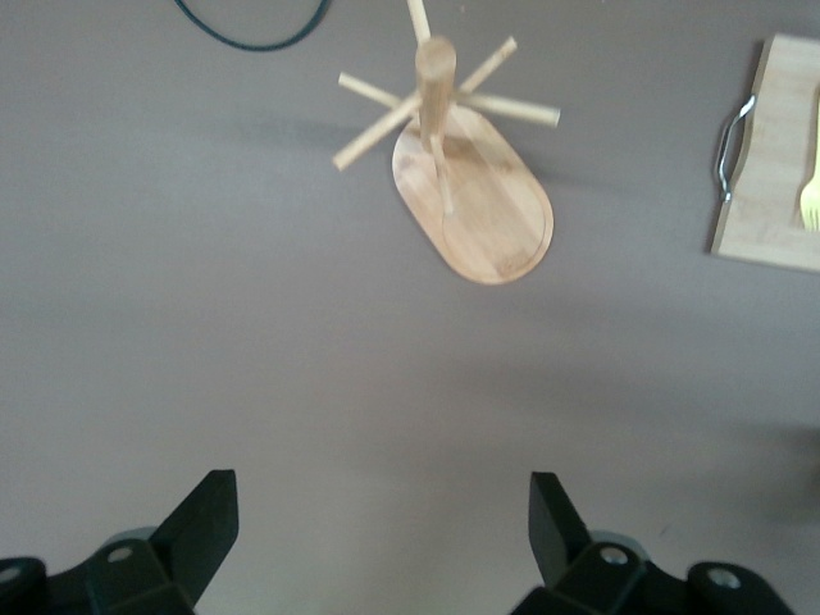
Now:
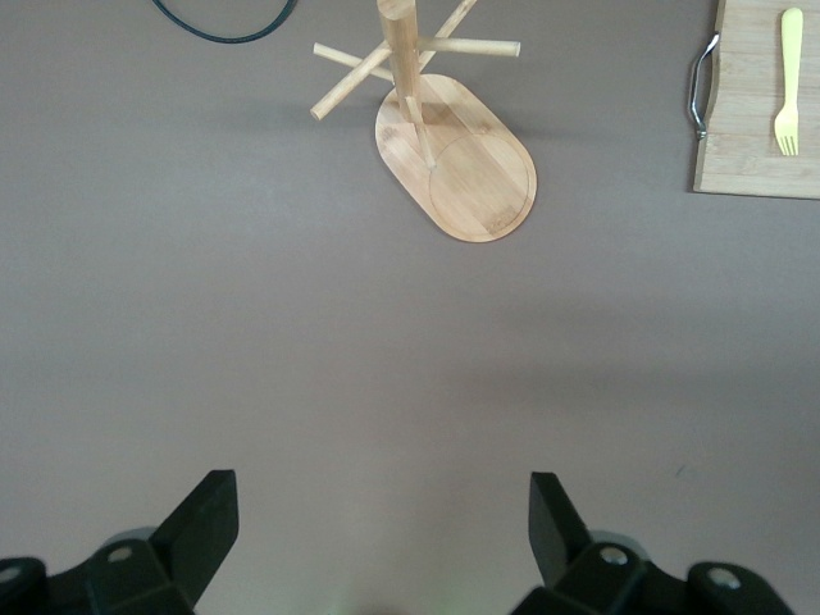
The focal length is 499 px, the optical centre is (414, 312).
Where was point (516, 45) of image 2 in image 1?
[557, 112]
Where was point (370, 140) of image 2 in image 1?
[386, 166]
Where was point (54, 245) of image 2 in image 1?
[46, 240]
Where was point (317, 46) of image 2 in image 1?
[343, 76]
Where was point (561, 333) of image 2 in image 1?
[561, 383]
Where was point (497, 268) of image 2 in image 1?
[503, 311]
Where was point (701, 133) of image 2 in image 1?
[725, 197]
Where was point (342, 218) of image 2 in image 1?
[349, 244]
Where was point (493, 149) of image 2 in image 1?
[513, 190]
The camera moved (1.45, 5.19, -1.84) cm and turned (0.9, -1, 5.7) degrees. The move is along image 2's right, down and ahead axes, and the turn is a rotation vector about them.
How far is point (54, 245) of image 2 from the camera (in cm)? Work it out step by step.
Same point in image 1: (46, 240)
Lens distortion: small
With the camera's turn undone = (46, 240) rotated by (-0.9, 1, -5.7) degrees = (55, 285)
Shift in y = 285 - 245 = 40 px
Pixels from centre = 285 - 312 = -27 px
Depth = (focal length * move down - pixels from centre * move ahead) / shift = (499 * 5.19 - (-27) * (-1.84)) / 40 = (2589.81 - 49.68) / 40 = 2540.13 / 40 = 63.5 cm
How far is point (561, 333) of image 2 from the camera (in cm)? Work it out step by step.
Same point in image 1: (561, 383)
Lens distortion: small
With the camera's turn undone = (561, 383) rotated by (-0.9, 1, -5.7) degrees = (578, 376)
Shift in y = 376 - 333 = 43 px
Pixels from centre = 376 - 312 = 64 px
Depth = (focal length * move down - pixels from centre * move ahead) / shift = (499 * 5.19 - 64 * (-1.84)) / 43 = (2589.81 - (-117.76)) / 43 = 2707.57 / 43 = 63.0 cm
